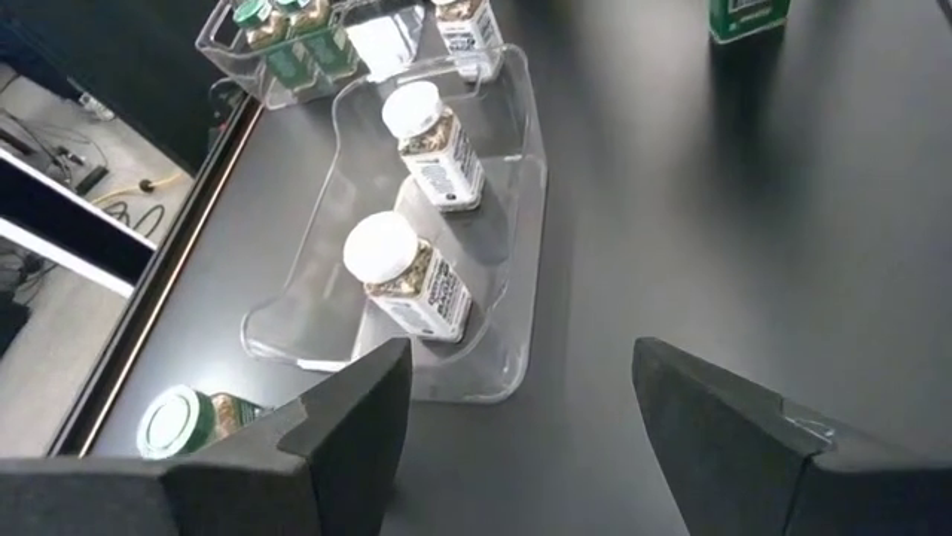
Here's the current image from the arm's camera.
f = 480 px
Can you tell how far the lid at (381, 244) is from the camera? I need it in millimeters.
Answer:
About 293 mm.
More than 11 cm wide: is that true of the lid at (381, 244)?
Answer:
Nope.
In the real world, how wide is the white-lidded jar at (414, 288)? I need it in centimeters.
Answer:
About 5.2 cm.
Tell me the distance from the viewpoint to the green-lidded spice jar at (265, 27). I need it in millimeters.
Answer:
About 566 mm.
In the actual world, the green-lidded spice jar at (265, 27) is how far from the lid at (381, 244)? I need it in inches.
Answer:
About 17.0 in.
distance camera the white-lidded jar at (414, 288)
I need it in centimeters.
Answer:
About 30.3 cm.
